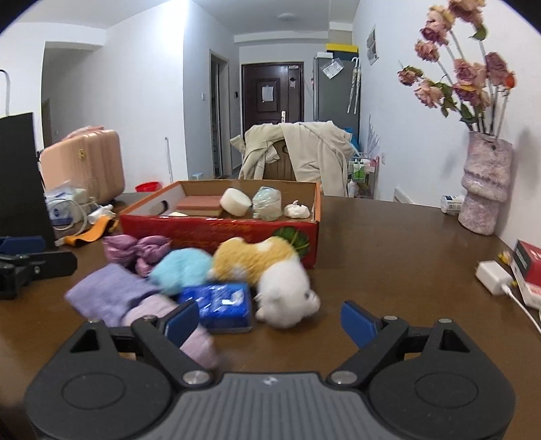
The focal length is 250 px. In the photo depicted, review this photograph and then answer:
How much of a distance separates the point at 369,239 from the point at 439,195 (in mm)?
664

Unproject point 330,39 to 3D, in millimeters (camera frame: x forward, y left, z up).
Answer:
(2759, -870, 3059)

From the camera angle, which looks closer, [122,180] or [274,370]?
[274,370]

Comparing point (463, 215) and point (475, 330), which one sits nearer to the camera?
point (475, 330)

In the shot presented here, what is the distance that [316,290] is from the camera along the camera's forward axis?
0.316m

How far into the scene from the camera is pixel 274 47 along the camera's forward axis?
11.931 feet

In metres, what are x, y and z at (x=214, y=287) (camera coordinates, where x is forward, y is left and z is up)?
(0.278, 0.065, -0.048)

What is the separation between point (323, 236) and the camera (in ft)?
1.496

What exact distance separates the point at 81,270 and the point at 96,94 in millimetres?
3690

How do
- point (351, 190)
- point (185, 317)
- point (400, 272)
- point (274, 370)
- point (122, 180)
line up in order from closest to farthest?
point (185, 317) → point (274, 370) → point (400, 272) → point (122, 180) → point (351, 190)

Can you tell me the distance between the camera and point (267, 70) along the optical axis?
3914 mm

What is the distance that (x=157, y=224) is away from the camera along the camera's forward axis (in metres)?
0.362

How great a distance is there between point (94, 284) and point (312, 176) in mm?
1021

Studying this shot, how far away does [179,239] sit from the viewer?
36.7 centimetres

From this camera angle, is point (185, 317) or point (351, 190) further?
point (351, 190)

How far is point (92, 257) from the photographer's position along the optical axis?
1.273 feet

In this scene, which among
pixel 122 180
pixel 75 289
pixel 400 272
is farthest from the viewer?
pixel 122 180

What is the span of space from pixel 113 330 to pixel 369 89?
270.0cm

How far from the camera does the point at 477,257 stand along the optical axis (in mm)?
370

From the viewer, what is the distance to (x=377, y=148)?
1844mm

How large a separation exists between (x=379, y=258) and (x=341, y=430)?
0.381 meters

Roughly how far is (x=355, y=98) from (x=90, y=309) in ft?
10.305

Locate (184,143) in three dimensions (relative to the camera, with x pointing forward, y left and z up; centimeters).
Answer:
(265.6, 102.3, 118.5)
